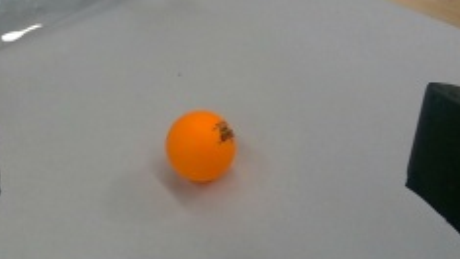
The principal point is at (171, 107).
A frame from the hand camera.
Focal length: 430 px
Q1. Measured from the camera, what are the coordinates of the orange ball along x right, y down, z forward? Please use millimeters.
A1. (15, 17, 229)

